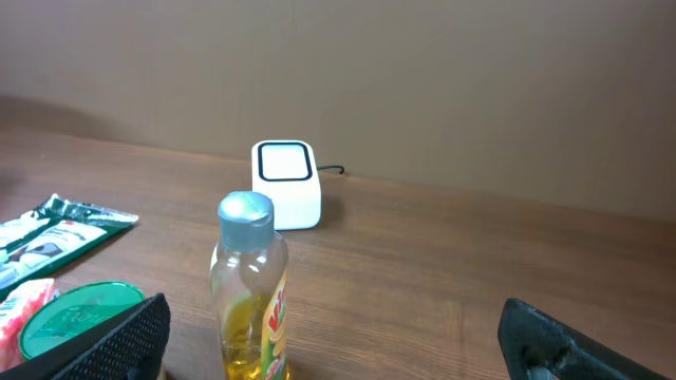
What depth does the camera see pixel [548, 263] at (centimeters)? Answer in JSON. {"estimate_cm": 43.3}
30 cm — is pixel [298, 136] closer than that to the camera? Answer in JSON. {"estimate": false}
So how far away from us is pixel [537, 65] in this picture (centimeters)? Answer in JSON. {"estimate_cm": 50.7}
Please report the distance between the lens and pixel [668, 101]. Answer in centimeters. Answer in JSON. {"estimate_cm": 49.2}
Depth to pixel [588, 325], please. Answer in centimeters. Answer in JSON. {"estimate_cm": 34.4}
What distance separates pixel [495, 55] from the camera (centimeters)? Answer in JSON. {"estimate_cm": 51.2}
